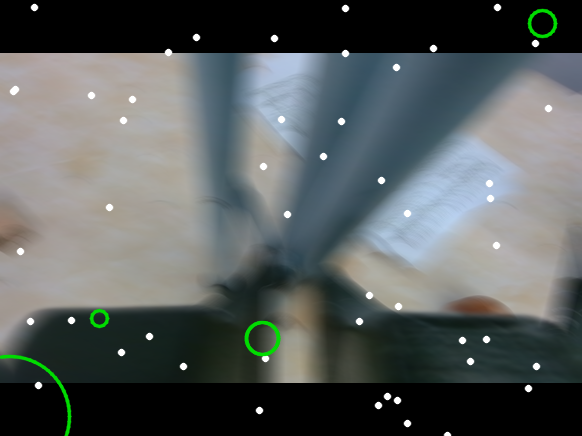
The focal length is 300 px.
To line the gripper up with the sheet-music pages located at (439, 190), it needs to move 159 mm to the right.
